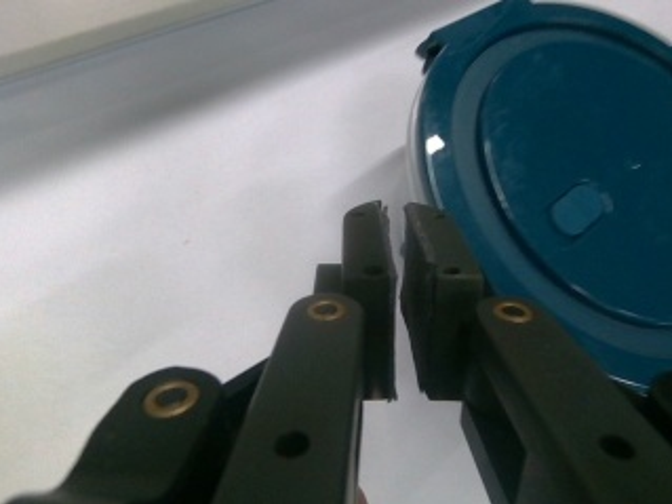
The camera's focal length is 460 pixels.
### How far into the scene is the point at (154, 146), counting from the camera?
Somewhere near 19.4 cm.

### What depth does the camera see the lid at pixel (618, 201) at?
I'd estimate 14.0 cm.

